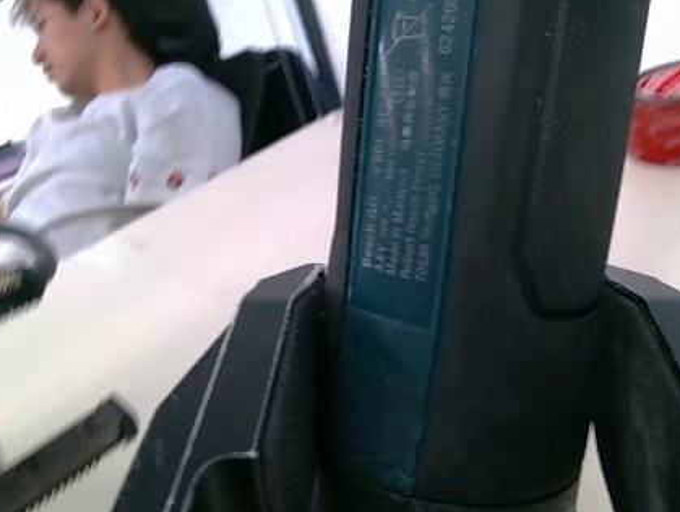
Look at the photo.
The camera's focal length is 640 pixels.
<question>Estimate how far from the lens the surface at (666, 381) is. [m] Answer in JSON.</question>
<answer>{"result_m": 0.063}</answer>
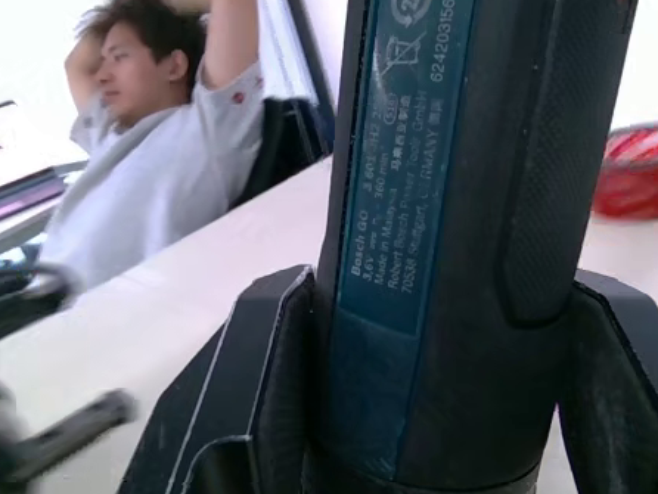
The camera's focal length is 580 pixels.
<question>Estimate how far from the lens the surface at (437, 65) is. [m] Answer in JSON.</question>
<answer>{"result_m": 0.064}</answer>
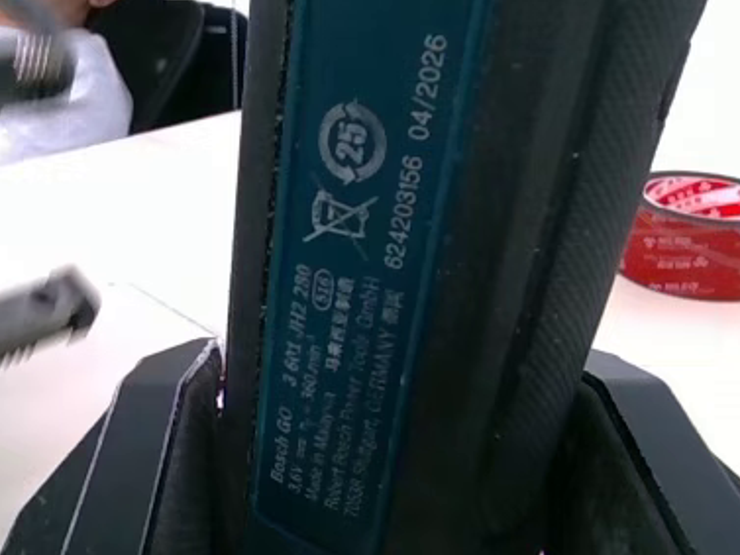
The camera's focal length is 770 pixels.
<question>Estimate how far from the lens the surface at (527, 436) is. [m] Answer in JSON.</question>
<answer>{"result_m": 0.069}</answer>
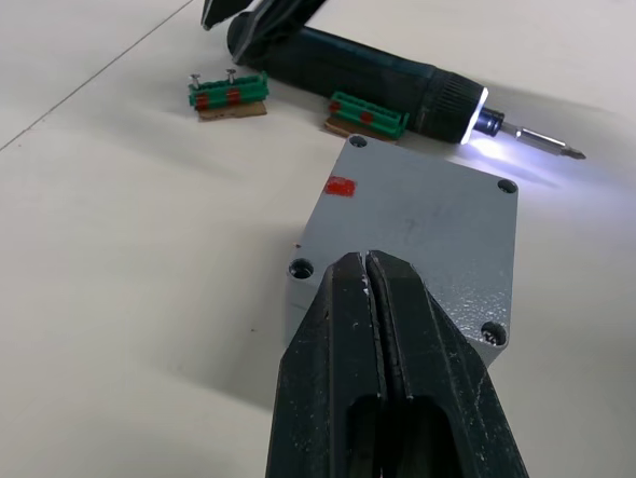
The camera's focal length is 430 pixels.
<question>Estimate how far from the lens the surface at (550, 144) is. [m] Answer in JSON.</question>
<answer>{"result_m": 0.253}</answer>
